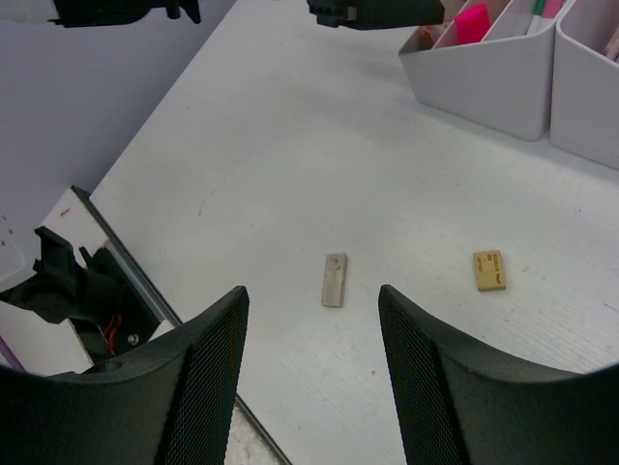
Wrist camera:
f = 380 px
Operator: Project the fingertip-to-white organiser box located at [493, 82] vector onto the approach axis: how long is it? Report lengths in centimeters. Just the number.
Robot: 21.7
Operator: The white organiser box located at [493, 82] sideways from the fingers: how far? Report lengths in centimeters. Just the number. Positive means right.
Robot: 14.7
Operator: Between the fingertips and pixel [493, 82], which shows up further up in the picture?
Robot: pixel [493, 82]
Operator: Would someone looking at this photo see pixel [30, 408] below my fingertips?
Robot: yes
